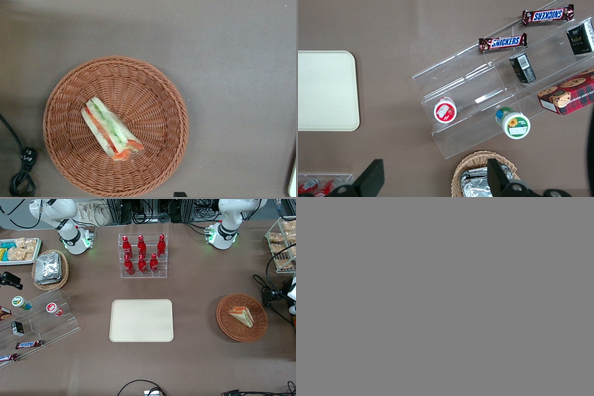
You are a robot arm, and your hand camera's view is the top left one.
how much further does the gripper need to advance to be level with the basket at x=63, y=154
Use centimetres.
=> 33.8 centimetres
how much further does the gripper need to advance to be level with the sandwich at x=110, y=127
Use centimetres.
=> 27.1 centimetres
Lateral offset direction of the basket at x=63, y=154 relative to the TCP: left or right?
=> left
